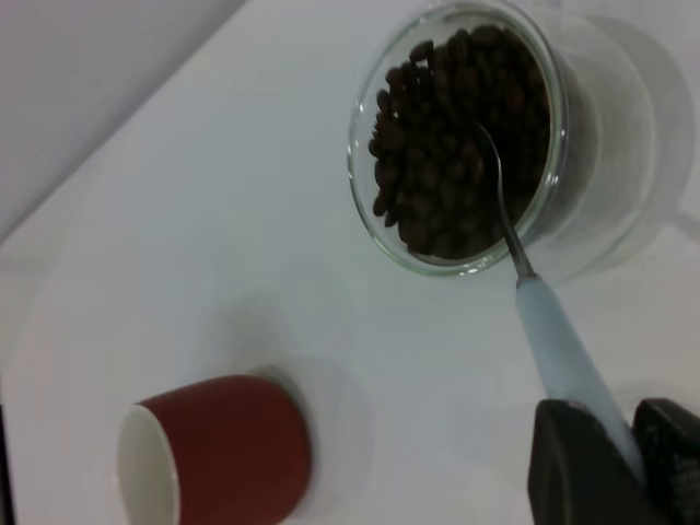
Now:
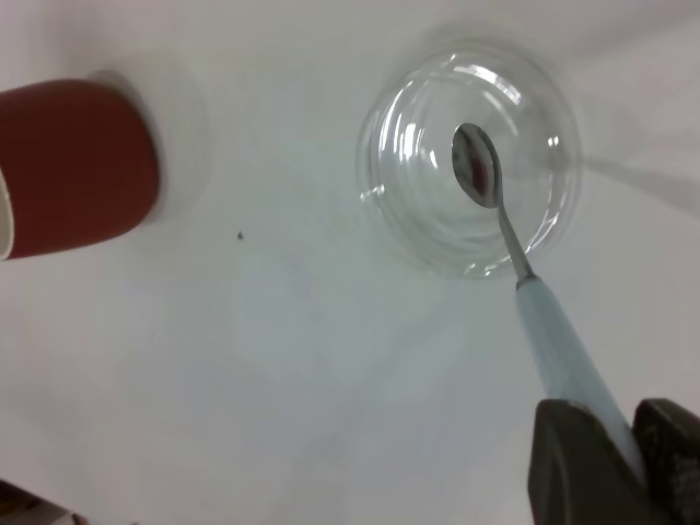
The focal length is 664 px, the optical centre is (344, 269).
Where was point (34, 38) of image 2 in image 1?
[208, 326]
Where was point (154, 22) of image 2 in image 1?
[327, 330]
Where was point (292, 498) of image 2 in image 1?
out of view
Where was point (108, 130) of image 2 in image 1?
[271, 426]
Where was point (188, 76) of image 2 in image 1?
[354, 381]
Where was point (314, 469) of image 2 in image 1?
out of view
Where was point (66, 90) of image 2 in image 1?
[237, 384]
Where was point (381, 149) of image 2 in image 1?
hidden
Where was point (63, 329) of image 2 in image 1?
out of view
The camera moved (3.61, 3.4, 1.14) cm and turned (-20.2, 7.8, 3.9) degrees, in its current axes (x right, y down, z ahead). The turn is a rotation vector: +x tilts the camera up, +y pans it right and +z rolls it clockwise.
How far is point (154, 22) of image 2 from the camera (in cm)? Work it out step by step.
Match in image 1: (327, 330)
Lens distortion: small
Corrected for the turn = (327, 330) rotated by (20.2, -7.8, -3.9) degrees = (229, 95)
Disparity in x = 229 - 154 = 75 px
Pixels from centre = 229 - 344 = -115 px
Depth = (focal length * move right - pixels from centre * move ahead) / disparity = (664 * 3.61 - (-115) * 1.14) / 75 = (2397.04 - (-131.1)) / 75 = 2528.14 / 75 = 33.7 cm
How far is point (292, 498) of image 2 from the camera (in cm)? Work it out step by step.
Match in image 1: out of view, so can't triangulate
Depth by eye ~ 40.8 cm
